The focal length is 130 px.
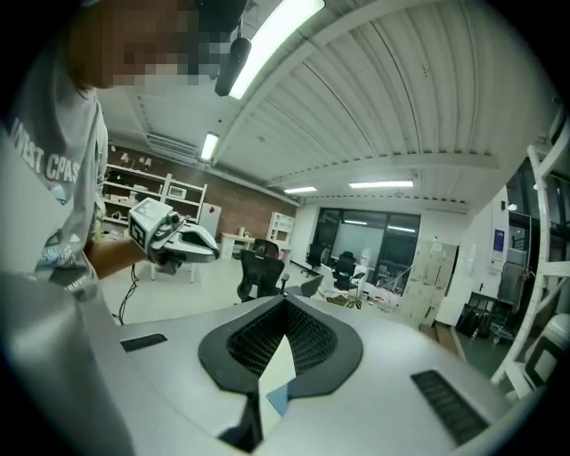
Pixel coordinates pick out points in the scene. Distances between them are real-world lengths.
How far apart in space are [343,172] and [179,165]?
443.9cm

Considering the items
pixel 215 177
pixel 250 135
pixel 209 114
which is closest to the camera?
pixel 209 114

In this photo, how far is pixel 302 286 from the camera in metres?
1.701

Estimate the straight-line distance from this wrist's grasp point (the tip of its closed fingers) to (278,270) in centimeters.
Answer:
134.9

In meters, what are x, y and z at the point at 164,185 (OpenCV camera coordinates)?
(-2.991, -1.108, 2.578)

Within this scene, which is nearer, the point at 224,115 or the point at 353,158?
the point at 224,115

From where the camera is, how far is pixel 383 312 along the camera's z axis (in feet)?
7.867

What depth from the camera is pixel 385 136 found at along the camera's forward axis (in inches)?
54.11

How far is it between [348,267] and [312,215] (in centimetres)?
236.5

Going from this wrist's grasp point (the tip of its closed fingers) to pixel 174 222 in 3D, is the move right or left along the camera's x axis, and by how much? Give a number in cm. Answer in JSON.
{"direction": "left", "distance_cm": 23.0}

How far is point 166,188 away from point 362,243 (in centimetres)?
568.0

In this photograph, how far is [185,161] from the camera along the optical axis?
3.167 meters

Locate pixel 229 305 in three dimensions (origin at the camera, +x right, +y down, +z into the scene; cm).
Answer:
(-83.6, 112.7, 177.5)

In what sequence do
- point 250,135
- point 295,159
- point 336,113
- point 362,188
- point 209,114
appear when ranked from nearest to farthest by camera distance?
1. point 336,113
2. point 209,114
3. point 250,135
4. point 295,159
5. point 362,188

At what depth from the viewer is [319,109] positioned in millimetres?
1344

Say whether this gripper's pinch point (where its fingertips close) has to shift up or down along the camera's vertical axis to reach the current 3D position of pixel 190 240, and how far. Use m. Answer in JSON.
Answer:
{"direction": "up", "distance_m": 0.029}

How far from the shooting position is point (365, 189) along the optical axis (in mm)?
3211

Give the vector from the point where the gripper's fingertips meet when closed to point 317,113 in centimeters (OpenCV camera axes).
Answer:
(42.6, -158.1, 130.3)

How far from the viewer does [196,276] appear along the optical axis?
7.677 feet

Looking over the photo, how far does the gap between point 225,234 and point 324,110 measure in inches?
155.92

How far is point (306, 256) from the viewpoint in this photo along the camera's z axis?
4.790 metres

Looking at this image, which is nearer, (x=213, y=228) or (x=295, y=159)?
(x=295, y=159)

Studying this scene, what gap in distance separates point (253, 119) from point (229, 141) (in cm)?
61.1

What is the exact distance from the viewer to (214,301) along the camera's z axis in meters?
1.774

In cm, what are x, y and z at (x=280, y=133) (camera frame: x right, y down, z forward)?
(-8.9, -163.7, 197.8)

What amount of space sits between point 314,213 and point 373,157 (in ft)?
10.653

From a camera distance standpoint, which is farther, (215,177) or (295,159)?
(215,177)
